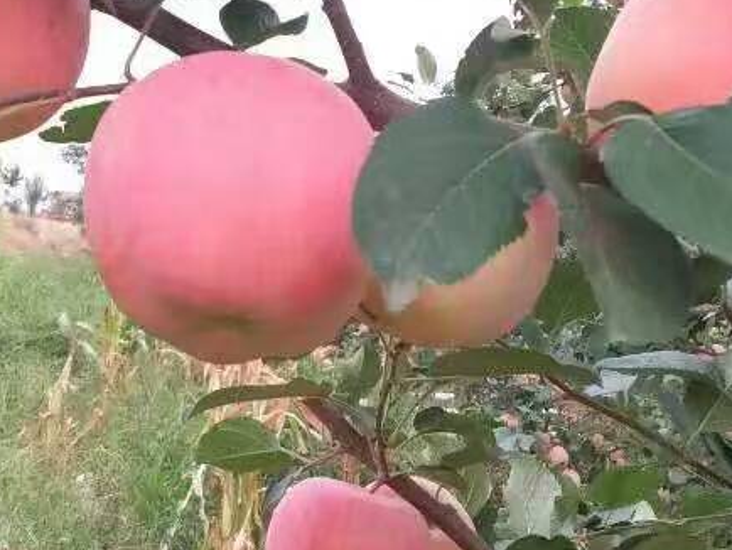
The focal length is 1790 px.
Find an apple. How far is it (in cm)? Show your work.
Location: (230, 206)
Edge pixels: (209, 54), (250, 358)
Size in pixels = sqrt((250 - 209)^2 + (358 - 54)^2) = 307 px
Actual size: about 7.9 cm
Distance = focal length * actual size / size in pixels = 1790 * 7.9 / 307 = 46.1 cm
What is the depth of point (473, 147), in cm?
41.6
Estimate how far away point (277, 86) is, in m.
0.47
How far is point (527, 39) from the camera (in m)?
0.50
